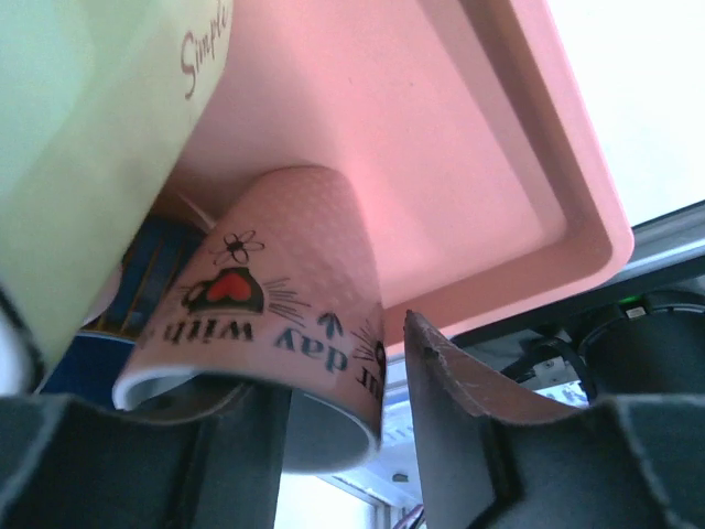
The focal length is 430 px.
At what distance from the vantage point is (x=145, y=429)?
46 millimetres

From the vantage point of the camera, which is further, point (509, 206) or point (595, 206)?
point (509, 206)

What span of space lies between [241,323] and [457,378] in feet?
0.155

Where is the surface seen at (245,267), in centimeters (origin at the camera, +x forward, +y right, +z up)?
(10.6, -2.7, 0.0)

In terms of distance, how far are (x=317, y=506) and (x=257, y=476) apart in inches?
15.25

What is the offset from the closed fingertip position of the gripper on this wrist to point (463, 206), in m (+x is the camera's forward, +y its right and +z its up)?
(0.016, 0.043, 0.041)

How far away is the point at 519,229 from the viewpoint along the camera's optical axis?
172 millimetres

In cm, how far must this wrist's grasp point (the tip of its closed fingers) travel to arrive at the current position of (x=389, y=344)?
6.0

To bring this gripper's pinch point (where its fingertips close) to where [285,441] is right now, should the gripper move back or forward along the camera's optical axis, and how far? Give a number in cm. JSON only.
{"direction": "back", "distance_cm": 1.8}

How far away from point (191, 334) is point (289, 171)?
0.253ft

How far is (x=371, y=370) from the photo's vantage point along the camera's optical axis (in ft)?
0.347

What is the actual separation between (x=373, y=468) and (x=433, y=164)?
13.72 inches

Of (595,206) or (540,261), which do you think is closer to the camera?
(595,206)

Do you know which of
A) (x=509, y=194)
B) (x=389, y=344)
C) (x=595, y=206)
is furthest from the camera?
(x=389, y=344)

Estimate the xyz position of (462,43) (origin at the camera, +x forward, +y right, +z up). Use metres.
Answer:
(0.124, 0.031, 0.065)

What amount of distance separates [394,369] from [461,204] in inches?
6.02

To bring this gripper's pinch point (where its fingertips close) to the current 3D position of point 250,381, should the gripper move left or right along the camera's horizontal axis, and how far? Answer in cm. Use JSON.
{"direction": "left", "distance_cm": 2.0}

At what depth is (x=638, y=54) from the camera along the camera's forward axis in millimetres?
141

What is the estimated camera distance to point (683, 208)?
0.189 meters

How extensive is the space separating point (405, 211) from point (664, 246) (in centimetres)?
13.2

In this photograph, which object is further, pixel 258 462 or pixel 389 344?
pixel 389 344

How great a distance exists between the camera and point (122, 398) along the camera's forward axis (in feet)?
0.322

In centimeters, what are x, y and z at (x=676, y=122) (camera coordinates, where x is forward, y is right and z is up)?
(15.7, 11.8, 5.3)

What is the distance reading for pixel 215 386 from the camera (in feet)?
0.276

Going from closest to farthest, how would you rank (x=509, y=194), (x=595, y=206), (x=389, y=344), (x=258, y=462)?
(x=258, y=462) → (x=595, y=206) → (x=509, y=194) → (x=389, y=344)

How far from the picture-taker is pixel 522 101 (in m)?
0.134

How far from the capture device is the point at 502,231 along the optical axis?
0.568 feet
